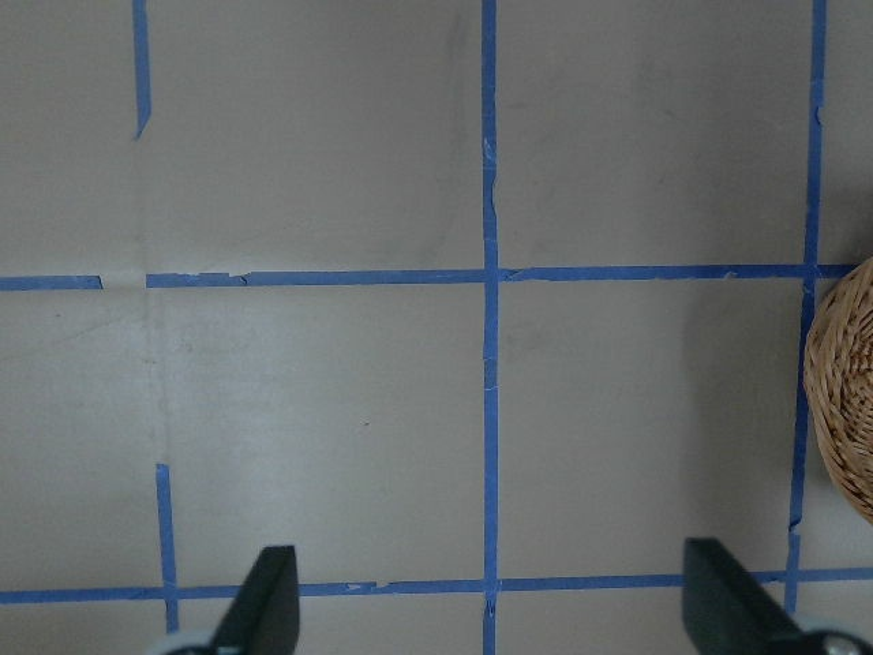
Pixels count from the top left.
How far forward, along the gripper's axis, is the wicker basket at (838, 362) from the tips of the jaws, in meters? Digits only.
0.246
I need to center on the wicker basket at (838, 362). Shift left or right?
right
